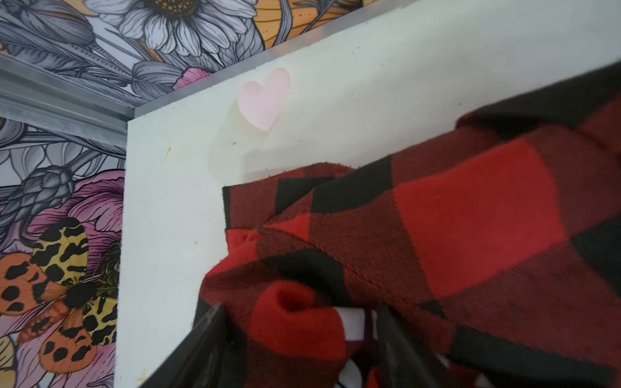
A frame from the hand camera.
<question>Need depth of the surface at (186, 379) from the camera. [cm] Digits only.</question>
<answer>6.3</answer>
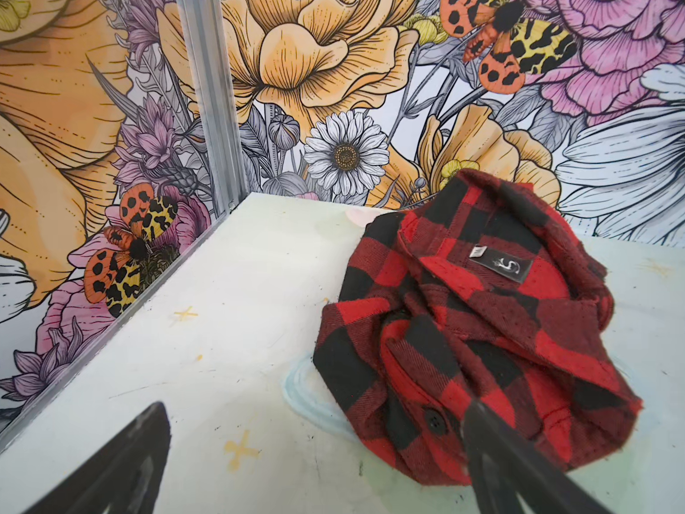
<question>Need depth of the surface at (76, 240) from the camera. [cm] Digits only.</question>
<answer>26.7</answer>
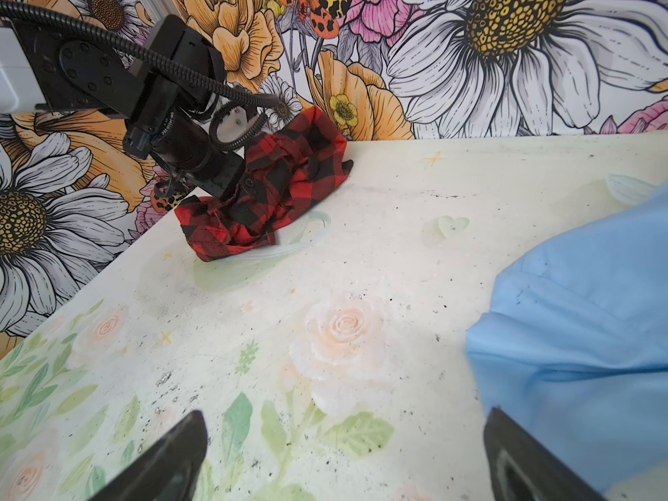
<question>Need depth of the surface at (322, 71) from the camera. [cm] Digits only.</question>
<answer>51.3</answer>
